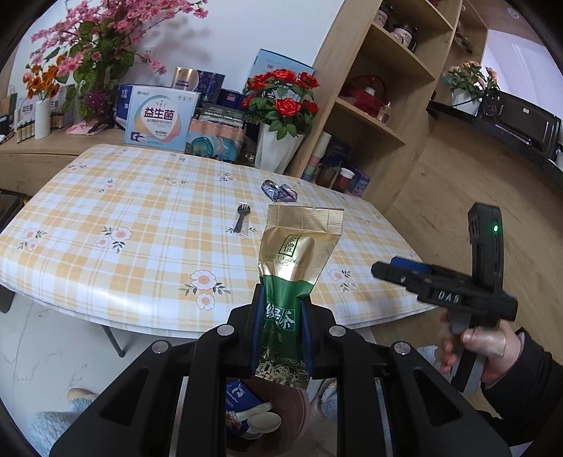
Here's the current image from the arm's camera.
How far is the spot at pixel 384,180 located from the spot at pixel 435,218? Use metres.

0.306 meters.

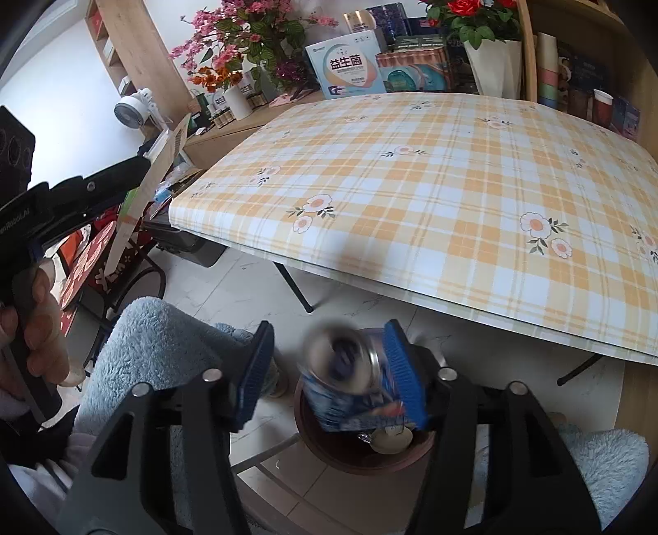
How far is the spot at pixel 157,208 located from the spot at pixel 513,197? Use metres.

1.545 meters.

